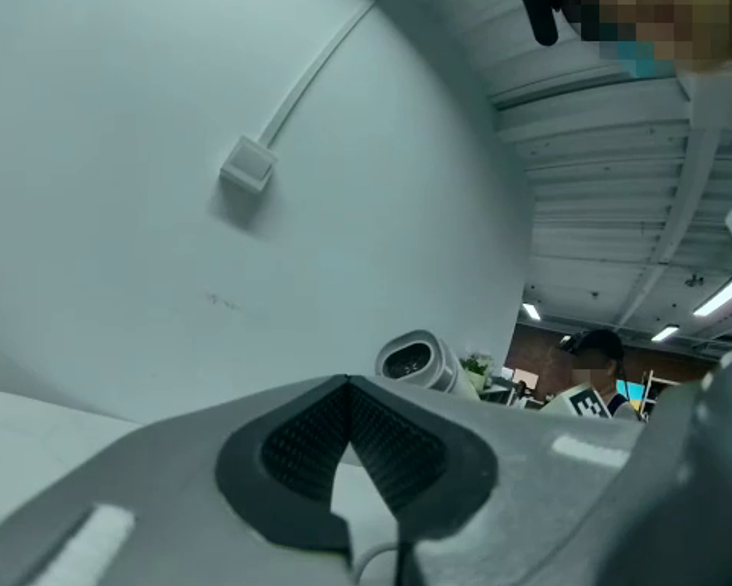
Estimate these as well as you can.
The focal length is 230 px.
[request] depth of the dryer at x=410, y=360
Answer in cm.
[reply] 17.8 cm
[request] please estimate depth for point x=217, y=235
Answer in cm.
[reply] 36.3 cm
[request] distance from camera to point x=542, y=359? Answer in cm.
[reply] 407.2 cm
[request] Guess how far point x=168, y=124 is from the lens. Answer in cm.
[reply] 25.4 cm
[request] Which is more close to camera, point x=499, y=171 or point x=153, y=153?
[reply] point x=153, y=153
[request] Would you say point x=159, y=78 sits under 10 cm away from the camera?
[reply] no
